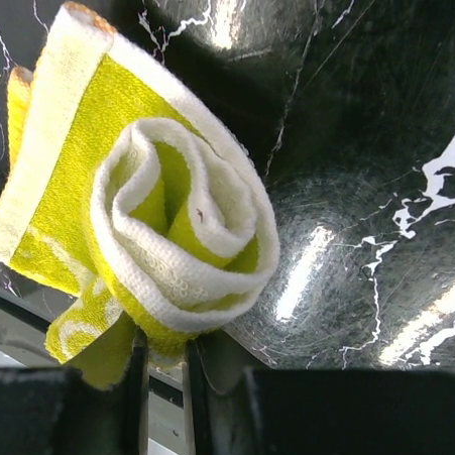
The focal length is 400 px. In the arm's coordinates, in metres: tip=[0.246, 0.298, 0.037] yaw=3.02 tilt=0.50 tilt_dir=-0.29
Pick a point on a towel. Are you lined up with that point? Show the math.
Towel: pixel (134, 209)
Where the gripper would land: (199, 249)
Error right in the image ~ 0.005 m (as if seen from straight overhead; perspective puts the point's pixel left of the landing spot)
Error up in the image ~ 0.061 m
Image right, in the arm's axes = (cos(yaw), sin(yaw)) = (cos(3.02), sin(3.02)) = (-0.993, 0.121)
Image up, in the arm's axes = (-sin(yaw), cos(yaw)) = (-0.121, -0.993)
Move = error right * image right + error up * image up = 0.005 * (-0.993, 0.121) + 0.061 * (-0.121, -0.993) = (-0.012, -0.060) m
New position = tip + move = (0.246, 0.298) + (-0.012, -0.060) = (0.234, 0.238) m
Length of the move = sqrt((-0.012)**2 + (-0.060)**2) = 0.061 m
Lined up (within 0.02 m)? 0.061 >= 0.02, so no
